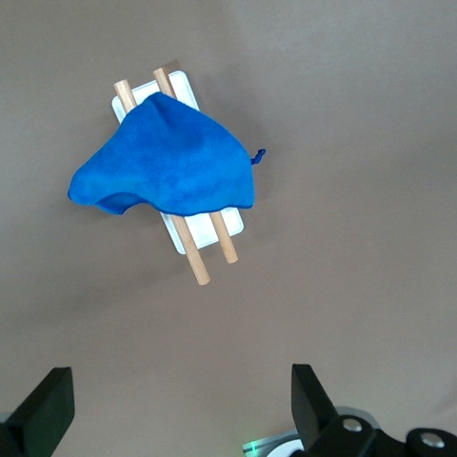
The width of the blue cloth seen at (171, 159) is 16.9cm.
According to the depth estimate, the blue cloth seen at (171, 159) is 37.5cm from the camera.
